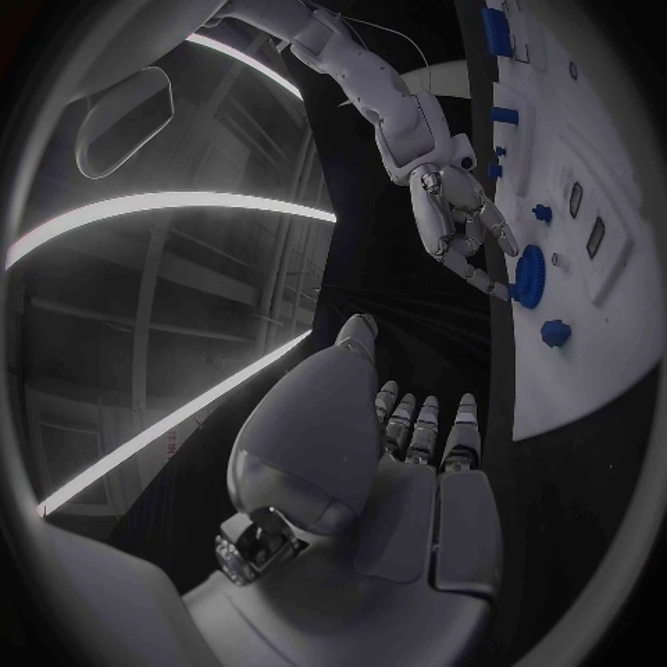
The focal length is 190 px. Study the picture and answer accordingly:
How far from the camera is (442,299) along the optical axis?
102.9cm

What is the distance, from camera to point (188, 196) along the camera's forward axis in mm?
997

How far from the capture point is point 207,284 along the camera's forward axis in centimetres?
189.1

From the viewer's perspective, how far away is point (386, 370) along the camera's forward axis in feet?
3.299

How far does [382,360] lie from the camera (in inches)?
41.03

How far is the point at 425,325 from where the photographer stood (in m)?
1.002

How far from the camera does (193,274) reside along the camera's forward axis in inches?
67.81

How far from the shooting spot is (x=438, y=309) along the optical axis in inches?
40.00
